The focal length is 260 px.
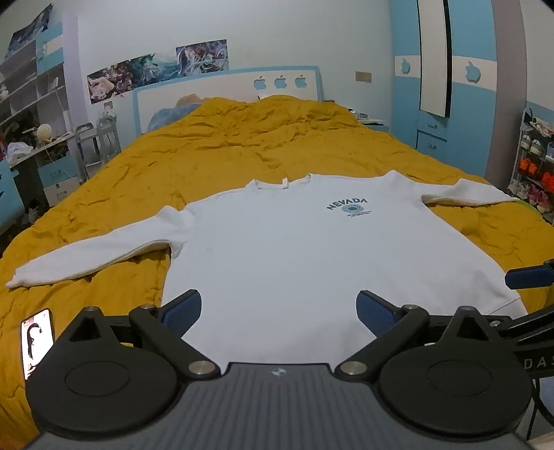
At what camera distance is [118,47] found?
4.782 feet

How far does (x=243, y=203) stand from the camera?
1.939ft

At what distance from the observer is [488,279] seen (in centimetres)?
29.7

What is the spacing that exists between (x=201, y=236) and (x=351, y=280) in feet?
0.920

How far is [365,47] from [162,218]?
7.769 feet

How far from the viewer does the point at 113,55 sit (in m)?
1.483

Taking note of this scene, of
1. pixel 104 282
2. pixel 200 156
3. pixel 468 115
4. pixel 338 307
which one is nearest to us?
pixel 338 307

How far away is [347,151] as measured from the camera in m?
0.944

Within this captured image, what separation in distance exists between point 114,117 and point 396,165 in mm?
2158

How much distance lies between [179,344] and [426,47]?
2377 mm

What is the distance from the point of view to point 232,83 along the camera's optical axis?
184.7 cm

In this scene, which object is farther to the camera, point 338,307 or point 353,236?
point 353,236

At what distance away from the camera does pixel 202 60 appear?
1722mm

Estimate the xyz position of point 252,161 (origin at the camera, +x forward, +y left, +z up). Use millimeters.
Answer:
(898, 97, 248)

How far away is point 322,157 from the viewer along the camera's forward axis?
0.884 meters

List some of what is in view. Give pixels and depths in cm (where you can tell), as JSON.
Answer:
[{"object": "phone", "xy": [36, 343]}, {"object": "white sweatshirt", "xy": [277, 242], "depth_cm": 43.2}, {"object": "yellow quilt", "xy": [242, 145]}]

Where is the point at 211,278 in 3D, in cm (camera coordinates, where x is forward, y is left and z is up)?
(35.1, 9.7, -6.8)

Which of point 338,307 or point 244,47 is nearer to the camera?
point 338,307
